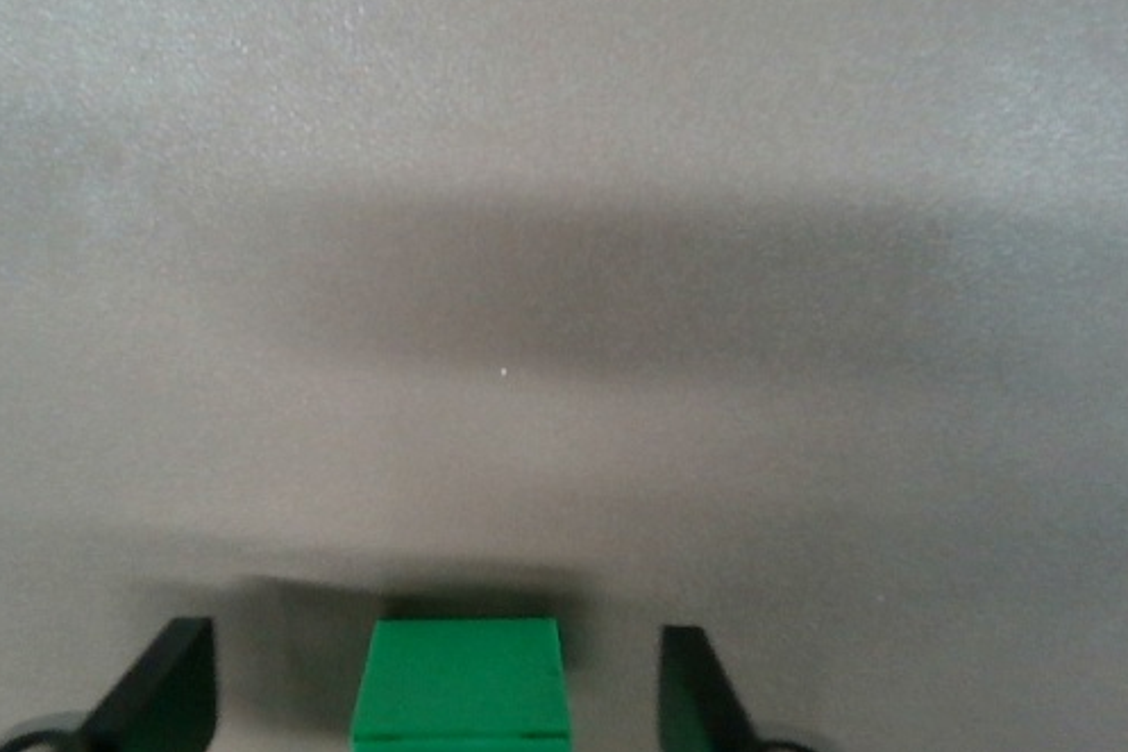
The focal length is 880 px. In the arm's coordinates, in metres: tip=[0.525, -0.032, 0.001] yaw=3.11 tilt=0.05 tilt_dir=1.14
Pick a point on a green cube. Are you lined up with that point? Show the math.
Green cube: at (464, 723)
Where the gripper would land: (437, 690)
Gap right in the picture ≈ 0.008 m
Gap up in the picture ≈ 0.013 m, ignoring height (the point only appears below the landing spot because of the viewpoint)
Picture right, in the arm's axes = (cos(yaw), sin(yaw)) = (cos(3.11), sin(3.11)) = (-1.000, 0.032)
Picture up, in the arm's axes = (-sin(yaw), cos(yaw)) = (-0.032, -1.000)
Move = gap right × picture right + gap up × picture up = 0.008 × (-1.000, 0.032) + 0.013 × (-0.032, -1.000) = (-0.008, -0.013) m
Goal = tip + move = (0.525, -0.032) + (-0.008, -0.013) = (0.517, -0.045) m
Length of the move = √((-0.008)² + (-0.013)²) = 0.015 m
Lined up (within 0.02 m)? 0.015 < 0.02, so yes
